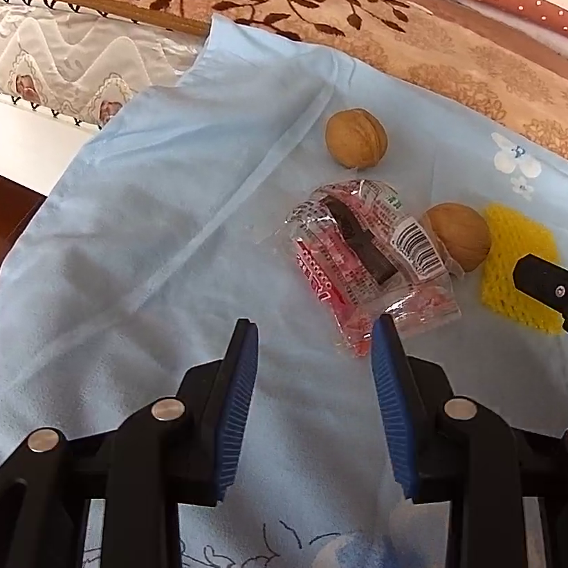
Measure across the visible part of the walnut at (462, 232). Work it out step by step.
Physical size ≈ 3.5 cm
Endpoints: (440, 203), (484, 261)
Size in the image = √((484 − 440)² + (261 − 203)²) = 73 px
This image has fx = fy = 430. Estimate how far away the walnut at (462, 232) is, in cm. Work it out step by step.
Depth = focal length × physical size / size in the image = 430 × 3.5 / 73 = 20.6 cm
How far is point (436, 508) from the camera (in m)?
0.127
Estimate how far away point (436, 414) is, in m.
0.078
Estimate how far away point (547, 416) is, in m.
0.166
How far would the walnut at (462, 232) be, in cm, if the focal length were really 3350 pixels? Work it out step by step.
Depth = focal length × physical size / size in the image = 3350 × 3.5 / 73 = 160.6 cm
